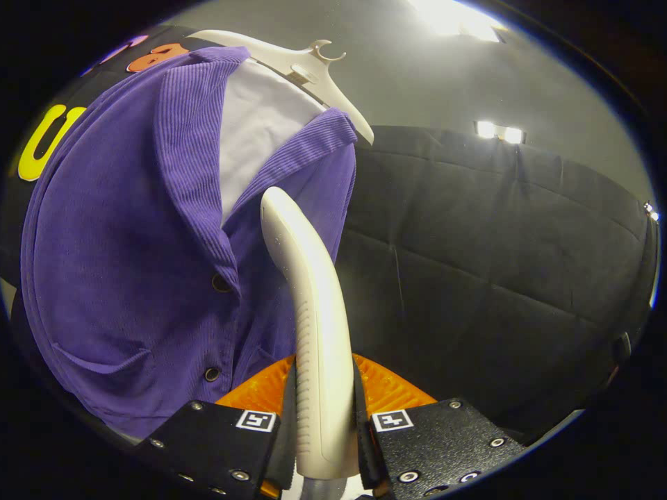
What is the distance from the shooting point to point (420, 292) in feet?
1.951

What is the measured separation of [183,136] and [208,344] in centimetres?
21.1

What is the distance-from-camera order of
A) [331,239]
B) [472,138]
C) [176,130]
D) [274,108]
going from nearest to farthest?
[176,130]
[274,108]
[331,239]
[472,138]

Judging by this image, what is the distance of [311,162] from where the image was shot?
0.679ft

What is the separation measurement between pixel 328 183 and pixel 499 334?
57.4 centimetres

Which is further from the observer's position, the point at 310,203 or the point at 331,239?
the point at 331,239

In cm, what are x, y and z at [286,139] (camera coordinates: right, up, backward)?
(-4.7, 13.2, -20.8)

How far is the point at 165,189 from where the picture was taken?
0.120 meters

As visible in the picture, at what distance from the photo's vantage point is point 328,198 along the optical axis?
25.6 centimetres

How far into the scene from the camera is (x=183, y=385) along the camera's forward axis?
0.526ft

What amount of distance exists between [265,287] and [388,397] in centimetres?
17.6

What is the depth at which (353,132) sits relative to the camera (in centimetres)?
24.4

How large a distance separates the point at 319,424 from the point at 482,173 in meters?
0.785

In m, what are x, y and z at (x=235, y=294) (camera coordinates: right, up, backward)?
(-0.089, -0.046, -0.188)

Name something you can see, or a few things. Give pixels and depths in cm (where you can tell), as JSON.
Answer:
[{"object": "purple shirt", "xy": [138, 278], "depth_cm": 13.1}, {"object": "hanger", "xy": [305, 66]}, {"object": "garment steamer", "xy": [308, 305], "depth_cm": 11.8}]

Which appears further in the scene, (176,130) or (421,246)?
(421,246)

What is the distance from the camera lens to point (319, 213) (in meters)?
0.251

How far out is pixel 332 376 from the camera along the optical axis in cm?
8.9
